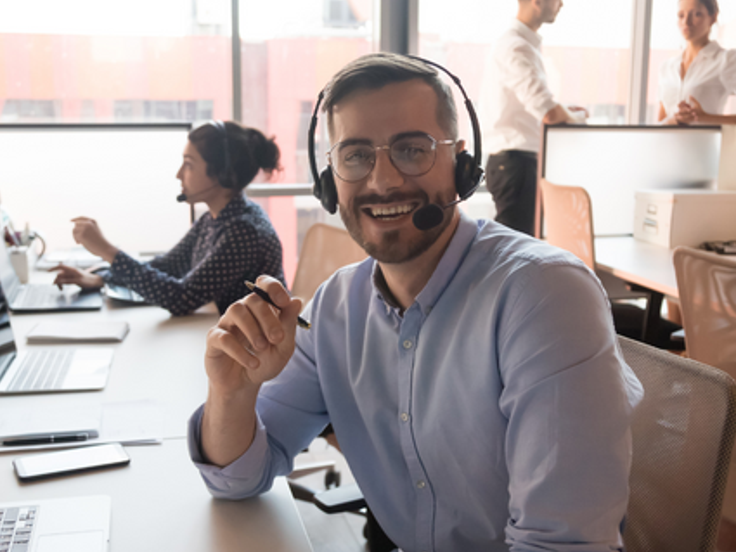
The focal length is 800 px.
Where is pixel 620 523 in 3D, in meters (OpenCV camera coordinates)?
(0.29, 0.29, 0.92)

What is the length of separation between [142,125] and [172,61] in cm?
110

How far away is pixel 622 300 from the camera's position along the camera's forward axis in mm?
3183

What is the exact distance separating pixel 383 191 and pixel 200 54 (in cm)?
339

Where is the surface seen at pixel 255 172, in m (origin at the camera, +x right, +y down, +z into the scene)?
(-0.33, -0.31, 2.37)

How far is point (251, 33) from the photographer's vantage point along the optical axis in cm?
417

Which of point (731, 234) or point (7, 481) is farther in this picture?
point (731, 234)

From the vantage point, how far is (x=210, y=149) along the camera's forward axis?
2355 millimetres

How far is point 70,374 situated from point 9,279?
2.76 feet

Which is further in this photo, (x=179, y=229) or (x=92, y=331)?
(x=179, y=229)

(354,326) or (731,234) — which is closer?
(354,326)

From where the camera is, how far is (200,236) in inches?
99.1

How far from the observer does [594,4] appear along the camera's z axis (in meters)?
4.53

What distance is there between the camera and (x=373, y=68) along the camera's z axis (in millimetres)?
1054

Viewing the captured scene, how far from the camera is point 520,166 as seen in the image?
3457 millimetres

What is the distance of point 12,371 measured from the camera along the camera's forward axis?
163cm

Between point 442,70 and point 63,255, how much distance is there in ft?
7.47

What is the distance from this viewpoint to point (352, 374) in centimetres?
111

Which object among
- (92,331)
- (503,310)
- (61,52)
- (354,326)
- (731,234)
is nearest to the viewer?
(503,310)

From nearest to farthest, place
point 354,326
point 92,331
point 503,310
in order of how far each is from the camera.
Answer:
1. point 503,310
2. point 354,326
3. point 92,331

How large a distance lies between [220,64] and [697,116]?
2357 mm

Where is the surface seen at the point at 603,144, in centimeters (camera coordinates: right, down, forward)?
(95, -53, 322)

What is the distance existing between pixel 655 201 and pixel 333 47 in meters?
2.01
